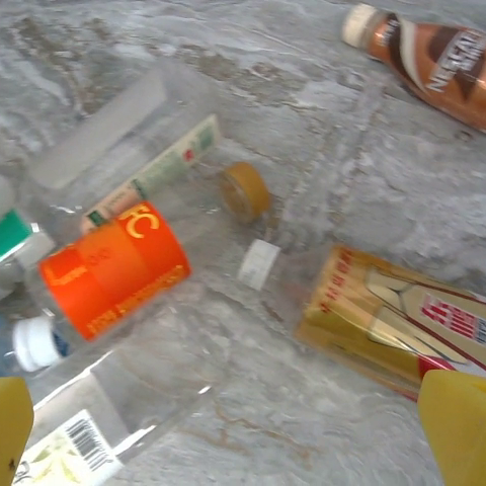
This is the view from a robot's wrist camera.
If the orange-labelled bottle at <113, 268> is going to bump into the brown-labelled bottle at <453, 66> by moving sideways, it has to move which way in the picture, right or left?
right
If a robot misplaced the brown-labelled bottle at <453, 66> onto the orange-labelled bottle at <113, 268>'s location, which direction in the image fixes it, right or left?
right
